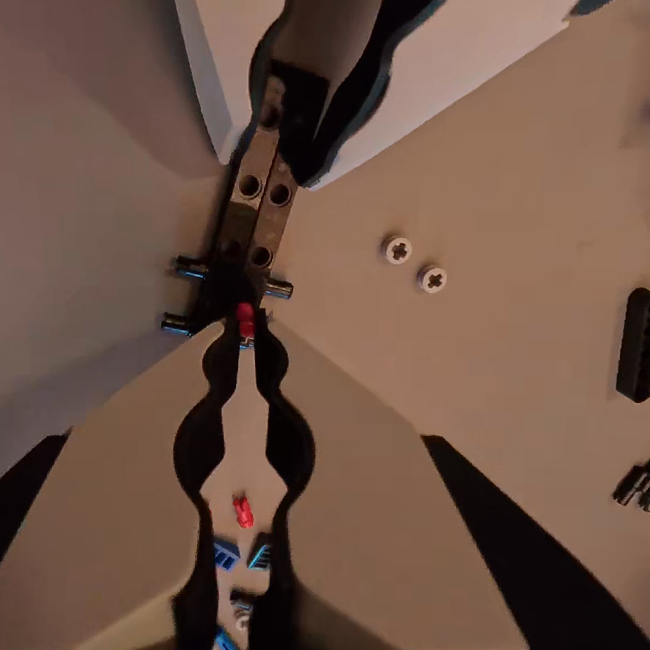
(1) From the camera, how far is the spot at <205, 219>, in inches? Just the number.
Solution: 6.1
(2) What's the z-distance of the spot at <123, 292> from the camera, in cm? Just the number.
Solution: 15.5
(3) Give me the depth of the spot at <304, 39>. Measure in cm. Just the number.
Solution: 14.7
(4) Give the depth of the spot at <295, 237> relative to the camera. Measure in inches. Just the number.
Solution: 6.5
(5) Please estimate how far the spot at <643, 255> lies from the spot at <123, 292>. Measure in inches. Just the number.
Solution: 6.3
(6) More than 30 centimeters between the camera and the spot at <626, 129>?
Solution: Nope.
